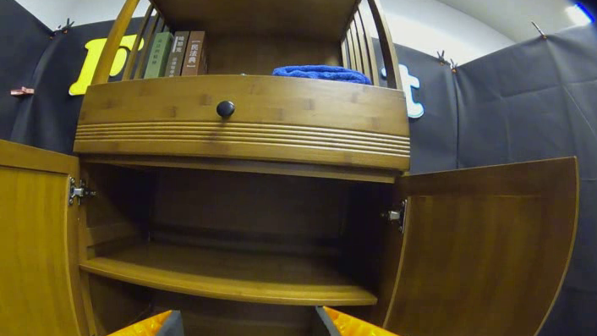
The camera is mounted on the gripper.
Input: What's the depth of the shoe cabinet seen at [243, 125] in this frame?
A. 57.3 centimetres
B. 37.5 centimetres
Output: B
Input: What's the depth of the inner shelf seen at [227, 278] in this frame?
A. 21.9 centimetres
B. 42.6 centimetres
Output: B
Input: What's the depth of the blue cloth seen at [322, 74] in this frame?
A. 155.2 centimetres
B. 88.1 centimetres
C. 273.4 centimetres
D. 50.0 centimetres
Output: D
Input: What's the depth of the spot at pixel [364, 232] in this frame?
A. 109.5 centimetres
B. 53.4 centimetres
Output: B
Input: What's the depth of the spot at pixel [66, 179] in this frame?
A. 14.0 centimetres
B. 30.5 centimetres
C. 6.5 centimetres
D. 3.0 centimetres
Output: B
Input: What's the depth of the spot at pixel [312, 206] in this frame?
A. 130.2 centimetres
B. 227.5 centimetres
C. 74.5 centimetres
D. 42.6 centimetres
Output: C
